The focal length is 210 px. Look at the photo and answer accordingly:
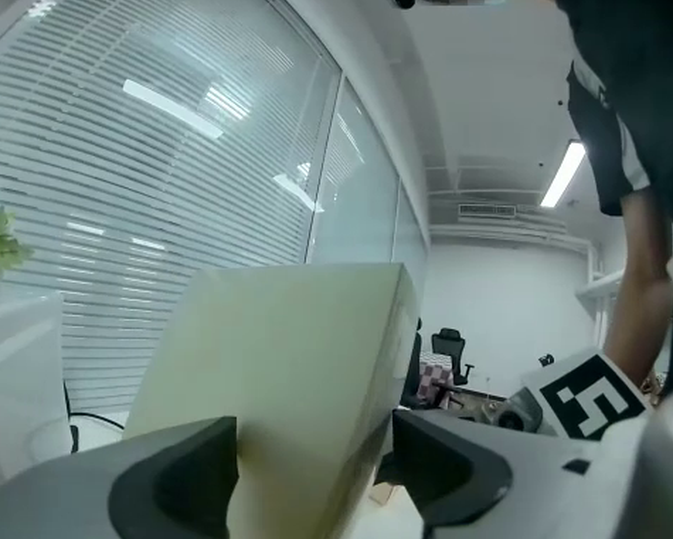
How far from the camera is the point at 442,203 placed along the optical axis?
353.9 cm

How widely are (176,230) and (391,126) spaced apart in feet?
6.220

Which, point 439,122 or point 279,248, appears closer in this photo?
point 279,248

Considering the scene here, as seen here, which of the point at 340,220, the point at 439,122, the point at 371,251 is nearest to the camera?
the point at 340,220

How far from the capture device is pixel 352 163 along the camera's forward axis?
3.785 ft

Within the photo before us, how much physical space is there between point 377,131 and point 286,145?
1038mm

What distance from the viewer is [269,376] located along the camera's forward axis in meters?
0.094

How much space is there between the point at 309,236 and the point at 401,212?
1486 mm

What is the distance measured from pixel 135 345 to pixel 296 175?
0.751 m

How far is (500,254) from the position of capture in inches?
126.69

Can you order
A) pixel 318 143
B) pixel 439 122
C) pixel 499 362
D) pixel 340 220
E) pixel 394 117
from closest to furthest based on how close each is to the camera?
pixel 318 143 → pixel 340 220 → pixel 394 117 → pixel 439 122 → pixel 499 362

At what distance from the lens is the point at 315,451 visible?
0.074 metres

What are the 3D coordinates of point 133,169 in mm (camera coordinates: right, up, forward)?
(-428, 241, 340)

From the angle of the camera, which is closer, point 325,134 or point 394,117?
point 325,134

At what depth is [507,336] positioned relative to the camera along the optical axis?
9.151 feet

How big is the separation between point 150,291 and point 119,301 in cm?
7.3

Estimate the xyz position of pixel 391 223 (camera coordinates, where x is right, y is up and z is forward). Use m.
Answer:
(0.460, 0.388, 1.794)

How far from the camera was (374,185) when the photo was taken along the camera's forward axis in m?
1.449

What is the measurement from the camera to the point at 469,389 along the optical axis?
275.5 centimetres

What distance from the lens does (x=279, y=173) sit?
2.370ft

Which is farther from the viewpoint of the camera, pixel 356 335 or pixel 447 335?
pixel 447 335

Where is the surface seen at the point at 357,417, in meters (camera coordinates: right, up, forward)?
(0.011, -0.065, 0.081)

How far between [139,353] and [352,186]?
116.0 cm
